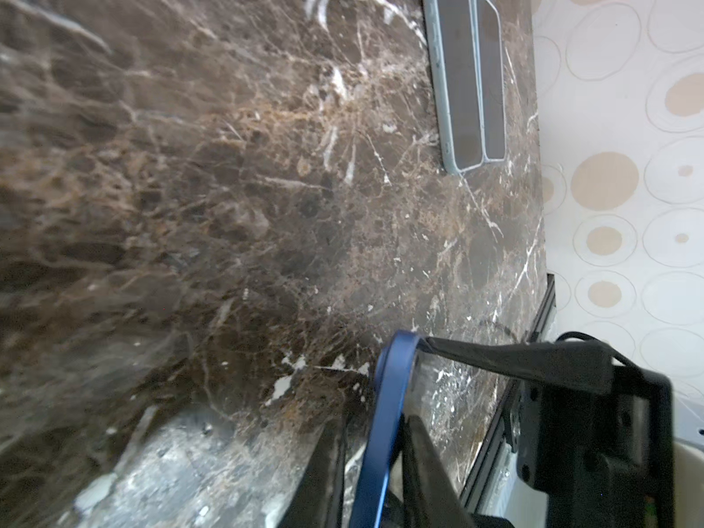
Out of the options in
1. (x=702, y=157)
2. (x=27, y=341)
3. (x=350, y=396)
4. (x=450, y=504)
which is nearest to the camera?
(x=450, y=504)

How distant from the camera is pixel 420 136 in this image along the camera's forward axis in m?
0.224

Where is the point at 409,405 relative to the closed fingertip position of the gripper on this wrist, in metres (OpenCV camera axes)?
(0.037, 0.046, 0.120)

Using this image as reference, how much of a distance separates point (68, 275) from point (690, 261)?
31.47 inches

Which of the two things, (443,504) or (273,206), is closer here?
(443,504)

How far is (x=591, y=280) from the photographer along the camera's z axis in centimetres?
59.9

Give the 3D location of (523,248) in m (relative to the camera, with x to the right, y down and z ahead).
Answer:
(0.272, -0.022, 0.450)

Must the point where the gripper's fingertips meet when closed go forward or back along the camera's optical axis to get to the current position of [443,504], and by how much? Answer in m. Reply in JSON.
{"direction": "back", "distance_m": 0.034}

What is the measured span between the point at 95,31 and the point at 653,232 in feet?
2.505

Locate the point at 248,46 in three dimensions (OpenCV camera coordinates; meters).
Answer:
(-0.042, -0.083, 0.125)

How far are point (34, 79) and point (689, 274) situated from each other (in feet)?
2.678

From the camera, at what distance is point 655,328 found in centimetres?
55.5

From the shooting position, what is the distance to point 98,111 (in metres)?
0.092

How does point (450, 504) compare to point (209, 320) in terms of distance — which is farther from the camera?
point (209, 320)

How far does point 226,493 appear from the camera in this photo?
12.0 centimetres

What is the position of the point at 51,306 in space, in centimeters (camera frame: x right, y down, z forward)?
(-8.1, 1.1, 8.6)

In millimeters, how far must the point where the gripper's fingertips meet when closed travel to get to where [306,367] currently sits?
60

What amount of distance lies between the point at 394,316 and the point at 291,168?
0.364ft

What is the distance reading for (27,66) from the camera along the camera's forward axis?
83mm

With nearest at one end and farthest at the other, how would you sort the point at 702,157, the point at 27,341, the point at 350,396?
the point at 27,341, the point at 350,396, the point at 702,157

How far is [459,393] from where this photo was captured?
0.914 ft

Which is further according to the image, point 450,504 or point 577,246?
point 577,246

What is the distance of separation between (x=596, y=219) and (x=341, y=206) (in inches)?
25.21

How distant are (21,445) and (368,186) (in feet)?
0.531

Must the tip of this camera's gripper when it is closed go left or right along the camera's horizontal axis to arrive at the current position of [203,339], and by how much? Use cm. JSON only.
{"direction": "left", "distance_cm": 6.0}

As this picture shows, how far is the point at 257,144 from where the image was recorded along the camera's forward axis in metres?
0.127

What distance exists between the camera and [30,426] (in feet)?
0.273
